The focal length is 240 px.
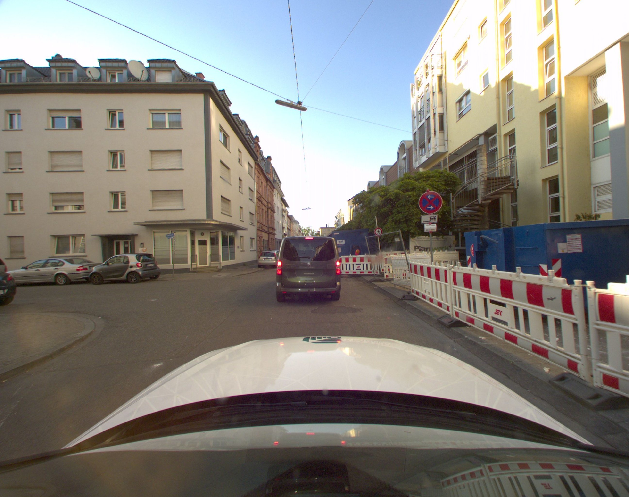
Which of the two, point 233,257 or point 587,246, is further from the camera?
point 233,257

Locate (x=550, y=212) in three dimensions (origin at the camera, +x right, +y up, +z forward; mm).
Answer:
(9854, 1452, 10005)

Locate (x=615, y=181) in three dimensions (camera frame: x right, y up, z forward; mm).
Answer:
(9769, 2119, 7758)

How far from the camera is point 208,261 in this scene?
687 inches

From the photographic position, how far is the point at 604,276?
12.5ft

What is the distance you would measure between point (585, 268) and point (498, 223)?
11.5 metres

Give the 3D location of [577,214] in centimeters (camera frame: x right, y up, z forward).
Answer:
(846, 105, 770)

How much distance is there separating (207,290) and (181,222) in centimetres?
789

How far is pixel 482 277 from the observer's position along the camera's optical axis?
365cm

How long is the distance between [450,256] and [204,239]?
52.2ft

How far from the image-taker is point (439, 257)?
10.7 m

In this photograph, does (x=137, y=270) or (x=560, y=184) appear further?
(x=137, y=270)

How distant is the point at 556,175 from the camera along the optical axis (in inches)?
379

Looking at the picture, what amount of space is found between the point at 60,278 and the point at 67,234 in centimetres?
534

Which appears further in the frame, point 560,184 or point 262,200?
point 262,200

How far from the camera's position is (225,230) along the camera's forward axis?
18432mm

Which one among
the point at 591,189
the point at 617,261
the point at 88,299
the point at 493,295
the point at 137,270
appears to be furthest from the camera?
the point at 137,270

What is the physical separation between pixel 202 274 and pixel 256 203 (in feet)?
49.5

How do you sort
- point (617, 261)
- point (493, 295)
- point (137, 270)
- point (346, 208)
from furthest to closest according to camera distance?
1. point (346, 208)
2. point (137, 270)
3. point (617, 261)
4. point (493, 295)

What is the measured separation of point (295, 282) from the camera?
21.1ft

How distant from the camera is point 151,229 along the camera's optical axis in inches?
623

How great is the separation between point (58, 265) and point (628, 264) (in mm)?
20682

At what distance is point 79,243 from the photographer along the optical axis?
52.7 ft
